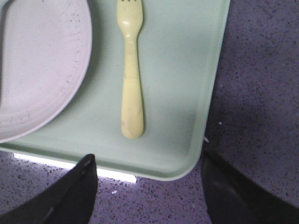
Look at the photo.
The distance from the fingertips to the light green tray at [186, 93] is 13.4 centimetres.
